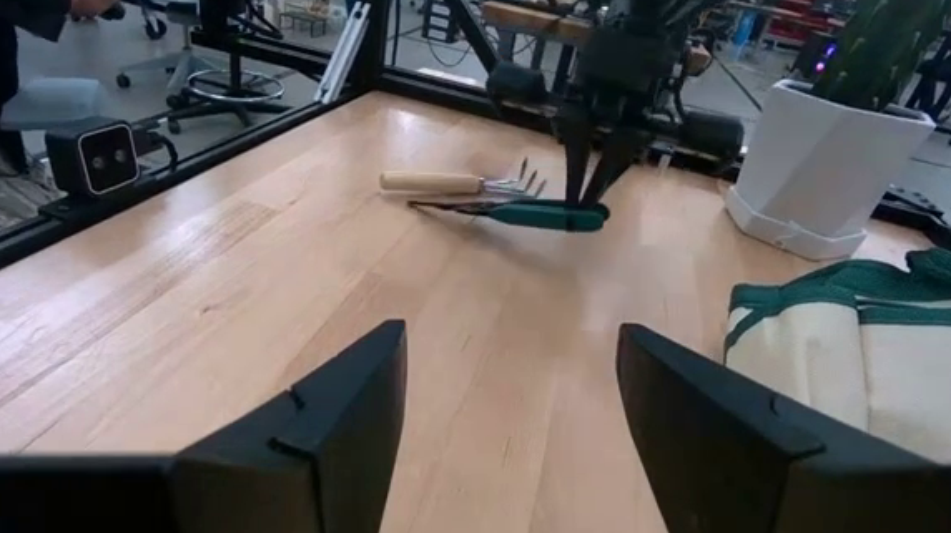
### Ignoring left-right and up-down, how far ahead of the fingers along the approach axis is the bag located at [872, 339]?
about 4.0 inches

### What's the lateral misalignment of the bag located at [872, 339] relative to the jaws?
6.3 inches to the right

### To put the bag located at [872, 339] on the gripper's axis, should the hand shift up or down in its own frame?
down

